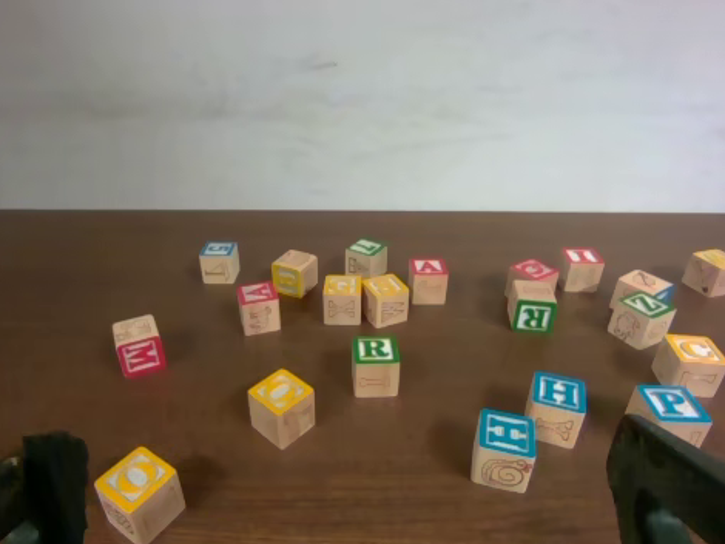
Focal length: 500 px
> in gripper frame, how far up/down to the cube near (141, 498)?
Down 5.2 inches
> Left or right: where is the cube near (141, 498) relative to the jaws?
Left
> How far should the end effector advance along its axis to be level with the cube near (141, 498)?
3.9 inches
